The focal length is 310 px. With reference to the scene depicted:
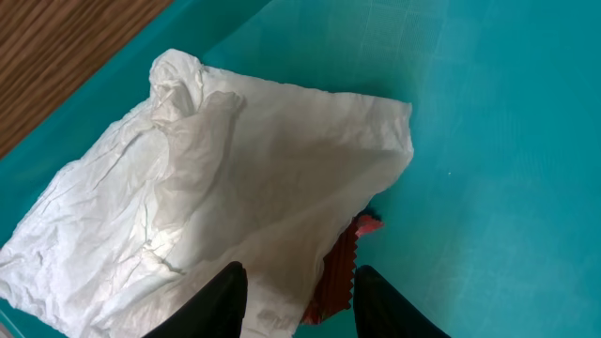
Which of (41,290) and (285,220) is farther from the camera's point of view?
(41,290)

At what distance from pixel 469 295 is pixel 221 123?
122 mm

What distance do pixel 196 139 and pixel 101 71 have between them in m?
0.053

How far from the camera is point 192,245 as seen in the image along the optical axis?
131 mm

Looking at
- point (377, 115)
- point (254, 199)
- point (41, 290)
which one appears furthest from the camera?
point (41, 290)

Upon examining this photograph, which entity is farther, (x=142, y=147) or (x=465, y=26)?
(x=142, y=147)

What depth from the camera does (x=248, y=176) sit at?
0.393 ft

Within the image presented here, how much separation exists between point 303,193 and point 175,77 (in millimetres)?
64

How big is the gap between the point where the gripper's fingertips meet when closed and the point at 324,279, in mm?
25

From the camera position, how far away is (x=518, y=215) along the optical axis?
0.383ft

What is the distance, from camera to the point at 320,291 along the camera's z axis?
0.384 ft

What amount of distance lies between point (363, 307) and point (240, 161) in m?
0.067

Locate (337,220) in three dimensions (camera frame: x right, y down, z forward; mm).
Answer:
(13, 18, 113)

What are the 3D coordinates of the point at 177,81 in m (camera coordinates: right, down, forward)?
(-0.045, -0.032, 0.109)

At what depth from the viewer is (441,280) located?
0.420 ft

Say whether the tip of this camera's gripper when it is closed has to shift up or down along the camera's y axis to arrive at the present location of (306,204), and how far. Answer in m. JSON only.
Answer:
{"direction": "up", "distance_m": 0.021}

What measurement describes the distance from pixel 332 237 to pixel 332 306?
27 mm

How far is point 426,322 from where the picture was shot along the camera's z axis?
0.060m

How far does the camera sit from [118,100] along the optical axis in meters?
0.121

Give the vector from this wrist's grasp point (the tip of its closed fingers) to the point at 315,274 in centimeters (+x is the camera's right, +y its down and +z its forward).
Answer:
(0.6, 0.6, 2.0)

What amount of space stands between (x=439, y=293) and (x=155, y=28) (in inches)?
6.03

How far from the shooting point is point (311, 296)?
4.59 inches

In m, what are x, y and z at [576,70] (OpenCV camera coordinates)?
(0.093, -0.034, 0.102)

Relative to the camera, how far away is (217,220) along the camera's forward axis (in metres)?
0.126

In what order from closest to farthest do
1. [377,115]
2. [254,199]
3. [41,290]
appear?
[377,115] < [254,199] < [41,290]

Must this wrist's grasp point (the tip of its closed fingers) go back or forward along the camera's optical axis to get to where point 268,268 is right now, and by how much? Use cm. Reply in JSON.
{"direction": "forward", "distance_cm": 2.7}

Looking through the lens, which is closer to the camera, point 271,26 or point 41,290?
point 271,26
